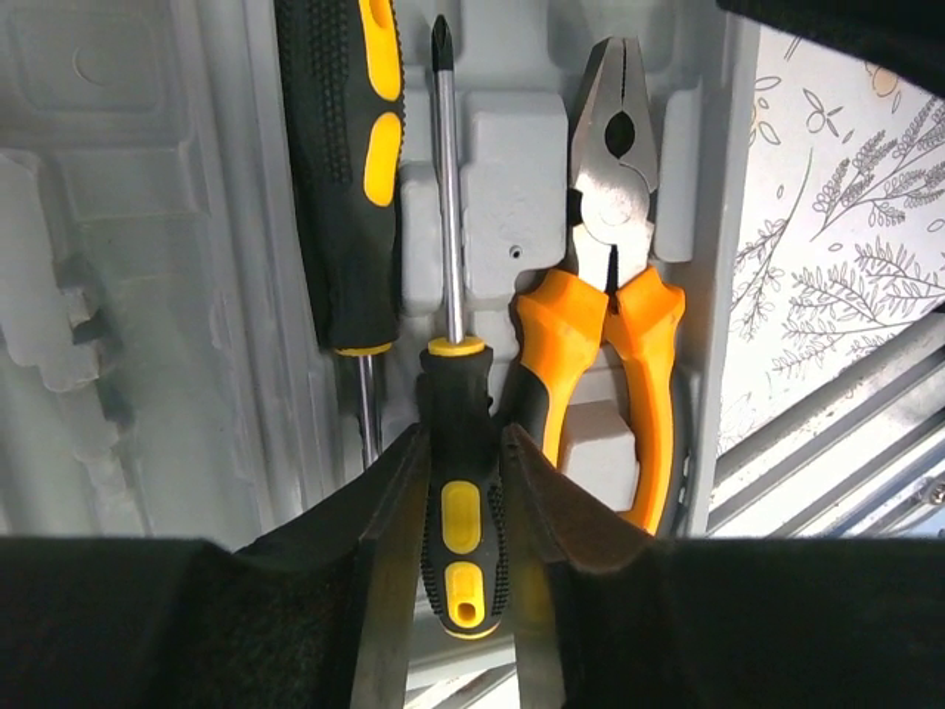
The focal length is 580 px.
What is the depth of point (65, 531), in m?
0.137
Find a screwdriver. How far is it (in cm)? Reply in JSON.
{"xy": [340, 45], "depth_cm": 11.0}
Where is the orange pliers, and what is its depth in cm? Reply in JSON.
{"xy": [606, 294], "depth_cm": 15.1}
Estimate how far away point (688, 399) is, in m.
0.168
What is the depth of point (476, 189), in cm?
13.3
